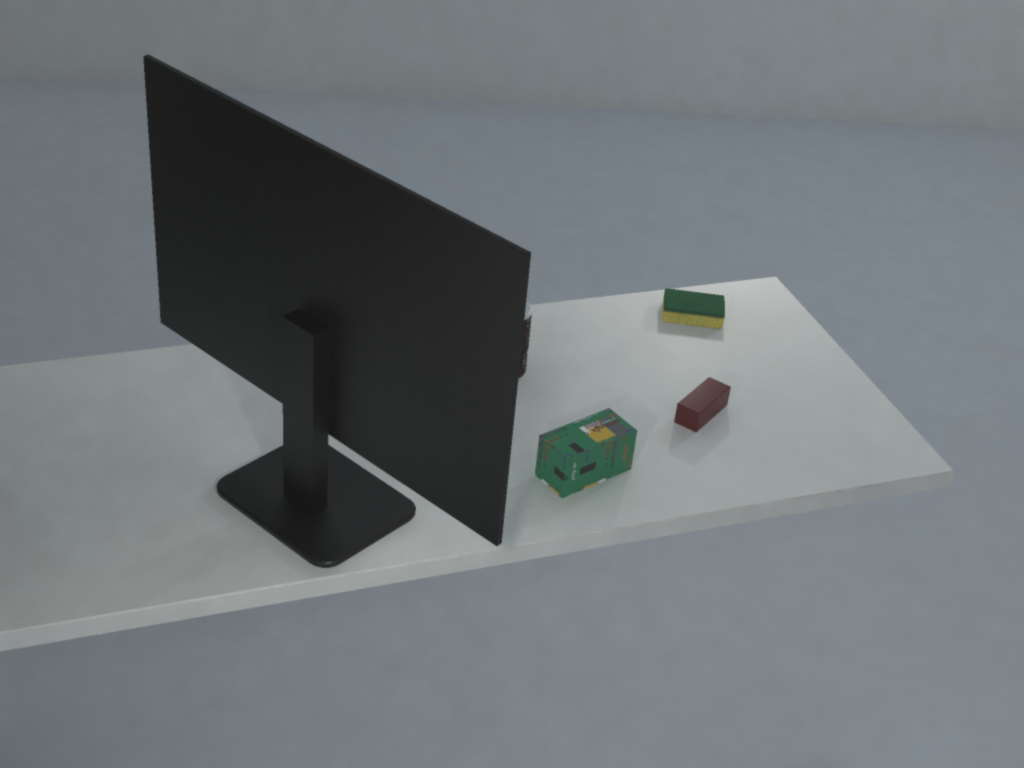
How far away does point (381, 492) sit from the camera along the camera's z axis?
1.896 m

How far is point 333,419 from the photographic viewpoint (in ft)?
5.838

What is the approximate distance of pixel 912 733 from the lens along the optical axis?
262.3 centimetres

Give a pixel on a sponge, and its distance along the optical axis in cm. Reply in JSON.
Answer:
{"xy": [693, 308], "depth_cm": 229.9}

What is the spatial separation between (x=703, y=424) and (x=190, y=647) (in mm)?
1102

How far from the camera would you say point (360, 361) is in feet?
5.563

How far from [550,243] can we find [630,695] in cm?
162.8

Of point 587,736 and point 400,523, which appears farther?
point 587,736

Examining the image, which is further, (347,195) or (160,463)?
(160,463)

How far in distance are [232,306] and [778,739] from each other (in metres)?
1.321

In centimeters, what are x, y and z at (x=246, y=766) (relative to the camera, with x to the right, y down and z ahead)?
(-43.9, 63.3, 244.2)

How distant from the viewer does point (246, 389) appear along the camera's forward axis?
2.073 m

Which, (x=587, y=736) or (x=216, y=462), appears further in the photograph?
(x=587, y=736)

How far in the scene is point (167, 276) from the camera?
191.2 cm

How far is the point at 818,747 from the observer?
2578 mm

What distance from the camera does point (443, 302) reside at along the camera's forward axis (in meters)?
1.554

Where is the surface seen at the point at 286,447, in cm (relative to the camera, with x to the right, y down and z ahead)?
(-27.9, 7.9, 182.6)

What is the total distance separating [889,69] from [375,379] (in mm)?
3453

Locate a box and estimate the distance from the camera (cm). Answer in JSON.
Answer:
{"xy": [585, 452], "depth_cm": 190.9}
